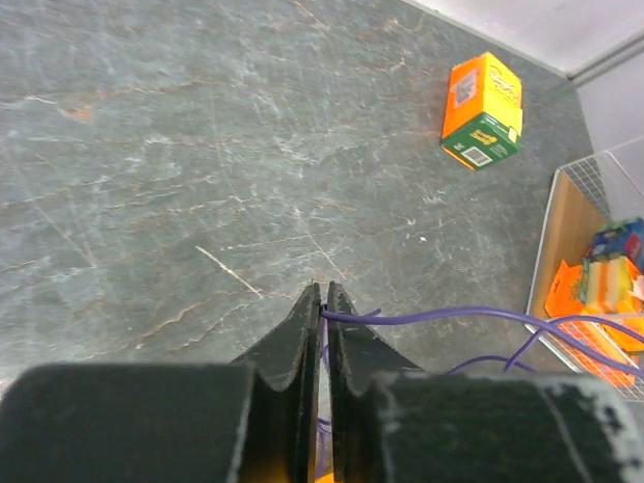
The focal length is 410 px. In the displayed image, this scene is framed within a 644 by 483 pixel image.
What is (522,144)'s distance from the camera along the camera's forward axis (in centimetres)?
63.5

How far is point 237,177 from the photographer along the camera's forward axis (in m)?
0.366

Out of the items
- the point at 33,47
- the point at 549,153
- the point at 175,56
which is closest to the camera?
the point at 33,47

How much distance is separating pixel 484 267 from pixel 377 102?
0.244 meters

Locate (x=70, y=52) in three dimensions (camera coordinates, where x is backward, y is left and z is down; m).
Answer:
(-0.319, 0.197, -0.148)

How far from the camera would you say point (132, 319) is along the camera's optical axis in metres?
0.294

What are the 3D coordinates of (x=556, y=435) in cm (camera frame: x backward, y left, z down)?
(-3.0, -1.8, 1.5)

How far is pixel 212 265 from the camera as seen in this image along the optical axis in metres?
0.334

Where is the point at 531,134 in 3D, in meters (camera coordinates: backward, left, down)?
(-0.658, -0.343, -0.176)

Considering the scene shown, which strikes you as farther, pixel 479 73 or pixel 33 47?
pixel 479 73

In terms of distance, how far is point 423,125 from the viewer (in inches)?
20.39

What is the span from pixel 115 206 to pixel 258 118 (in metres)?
0.156

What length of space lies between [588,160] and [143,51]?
0.740 meters

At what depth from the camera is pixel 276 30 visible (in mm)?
433

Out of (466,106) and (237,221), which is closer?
(237,221)

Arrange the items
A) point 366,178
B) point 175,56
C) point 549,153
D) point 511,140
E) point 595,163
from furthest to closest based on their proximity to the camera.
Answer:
point 595,163 → point 549,153 → point 511,140 → point 366,178 → point 175,56

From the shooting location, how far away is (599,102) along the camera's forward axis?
0.783 meters

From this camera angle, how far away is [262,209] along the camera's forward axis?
0.370m

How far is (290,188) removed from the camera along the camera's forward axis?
0.391 m

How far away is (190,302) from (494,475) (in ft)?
1.025

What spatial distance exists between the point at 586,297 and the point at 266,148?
0.434 meters

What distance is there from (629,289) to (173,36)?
57.2 cm
